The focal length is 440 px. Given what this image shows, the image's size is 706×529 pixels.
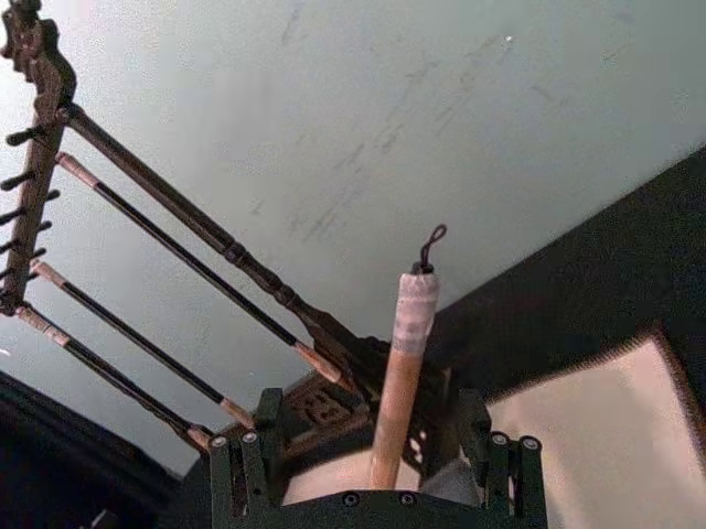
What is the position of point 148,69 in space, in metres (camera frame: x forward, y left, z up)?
(0.411, 0.193, 0.186)

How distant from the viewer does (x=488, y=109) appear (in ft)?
1.13

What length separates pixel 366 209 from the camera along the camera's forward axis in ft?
1.43

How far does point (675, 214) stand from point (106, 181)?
1.851 ft

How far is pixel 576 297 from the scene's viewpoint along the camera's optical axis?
1.032 feet

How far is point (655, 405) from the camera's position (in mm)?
212

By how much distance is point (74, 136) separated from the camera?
19.24 inches

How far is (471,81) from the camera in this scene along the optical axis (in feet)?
1.10

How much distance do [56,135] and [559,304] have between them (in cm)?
35.8

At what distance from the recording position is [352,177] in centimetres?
41.8

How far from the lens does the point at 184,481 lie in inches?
35.23

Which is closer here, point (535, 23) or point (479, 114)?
point (535, 23)

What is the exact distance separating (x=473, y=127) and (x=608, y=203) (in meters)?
0.13

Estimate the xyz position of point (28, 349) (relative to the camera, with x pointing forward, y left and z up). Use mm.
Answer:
(860, 644, -170)

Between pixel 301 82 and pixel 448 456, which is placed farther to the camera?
pixel 301 82

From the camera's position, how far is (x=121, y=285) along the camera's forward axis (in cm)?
63.7

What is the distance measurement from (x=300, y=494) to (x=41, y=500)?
0.79 metres

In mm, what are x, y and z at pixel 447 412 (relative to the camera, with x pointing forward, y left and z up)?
(314, -70, -107)

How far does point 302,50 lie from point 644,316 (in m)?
0.32

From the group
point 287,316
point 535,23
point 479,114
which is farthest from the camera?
point 287,316

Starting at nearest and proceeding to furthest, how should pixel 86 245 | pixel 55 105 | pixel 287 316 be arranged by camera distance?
pixel 55 105 < pixel 287 316 < pixel 86 245

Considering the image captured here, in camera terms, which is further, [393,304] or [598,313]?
[393,304]

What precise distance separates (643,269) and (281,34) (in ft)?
1.06
